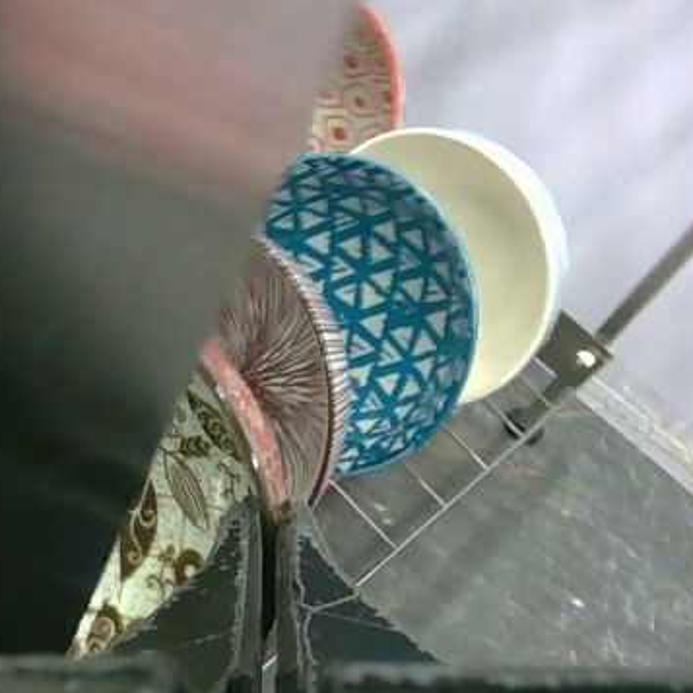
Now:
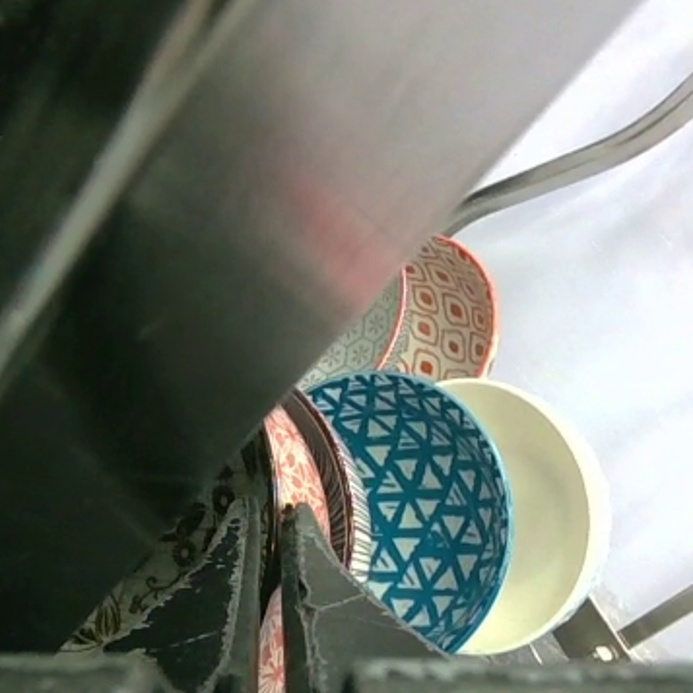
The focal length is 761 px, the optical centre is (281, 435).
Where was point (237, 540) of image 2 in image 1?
on the gripper
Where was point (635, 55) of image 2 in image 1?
out of view
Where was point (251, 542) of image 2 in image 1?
on the gripper
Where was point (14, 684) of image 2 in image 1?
on the gripper
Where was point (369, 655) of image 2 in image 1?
on the gripper
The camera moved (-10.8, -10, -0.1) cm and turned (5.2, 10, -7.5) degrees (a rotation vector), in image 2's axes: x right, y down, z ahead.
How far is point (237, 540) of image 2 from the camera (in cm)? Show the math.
Match in image 1: it moves with the camera, so can't triangulate
Depth by eye ≈ 11.8 cm
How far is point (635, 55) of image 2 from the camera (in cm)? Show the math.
Match in image 1: out of view, so can't triangulate
Depth by eye ≈ 43.8 cm
